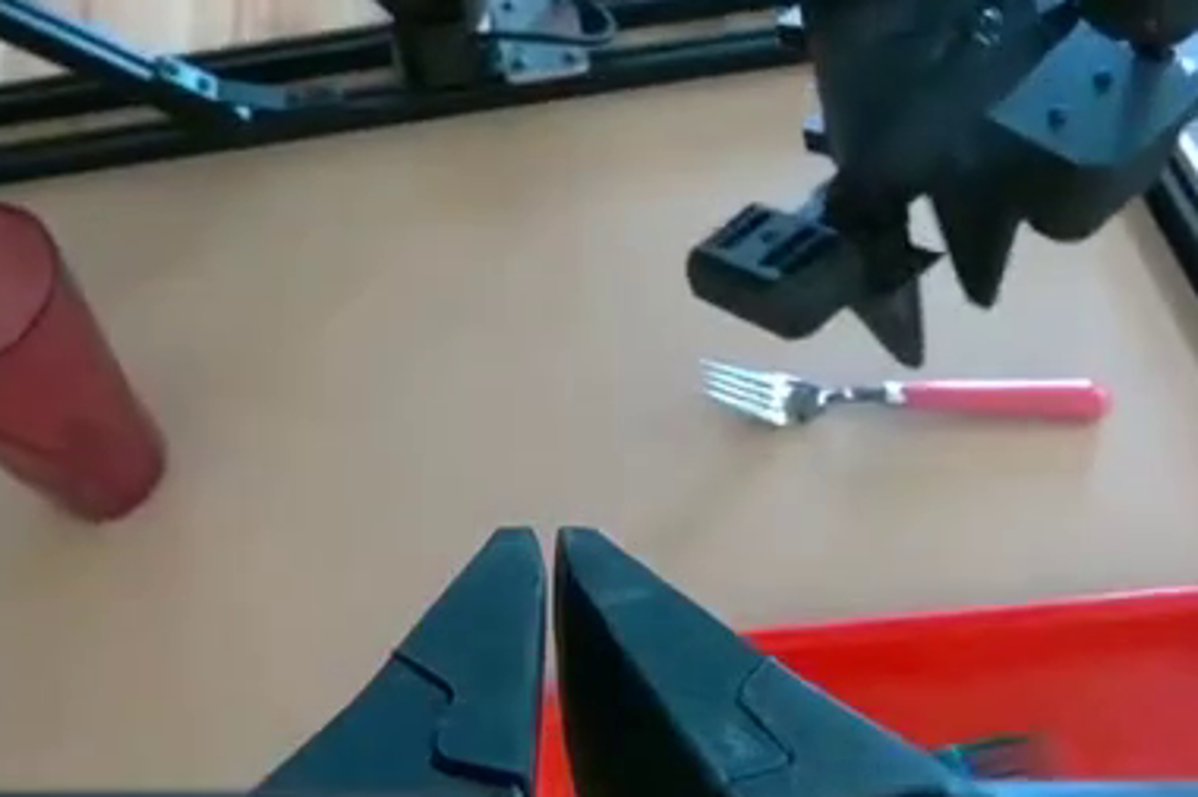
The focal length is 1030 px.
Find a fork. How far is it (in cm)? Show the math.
Location: (777, 398)
Endpoints: (706, 390), (1106, 410)
Apparent span = √((1106 − 706)² + (410 − 390)²) = 400 px
True span ≈ 18.6 cm
Depth = focal length × true span ÷ apparent span = 1030 × 18.6 ÷ 400 = 47.9 cm
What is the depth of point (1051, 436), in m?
0.484
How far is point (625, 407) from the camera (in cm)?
52.0
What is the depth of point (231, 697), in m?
0.469
